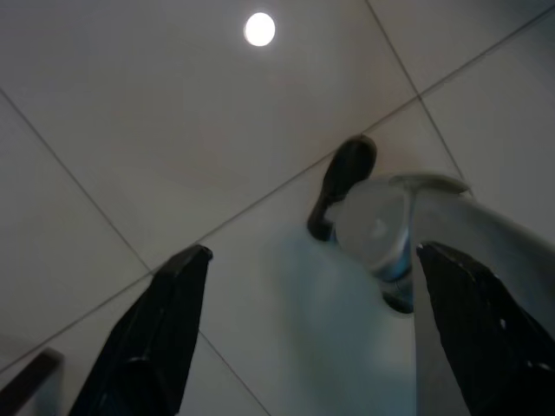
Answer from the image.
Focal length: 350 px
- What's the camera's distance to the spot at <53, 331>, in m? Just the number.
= 0.651
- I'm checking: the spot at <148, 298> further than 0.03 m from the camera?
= yes
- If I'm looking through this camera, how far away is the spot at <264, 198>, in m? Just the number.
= 0.622
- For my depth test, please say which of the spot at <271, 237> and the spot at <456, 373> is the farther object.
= spot at <271, 237>
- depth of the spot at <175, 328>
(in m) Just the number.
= 0.082
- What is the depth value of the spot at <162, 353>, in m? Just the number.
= 0.075
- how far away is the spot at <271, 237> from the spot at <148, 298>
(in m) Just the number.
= 0.561
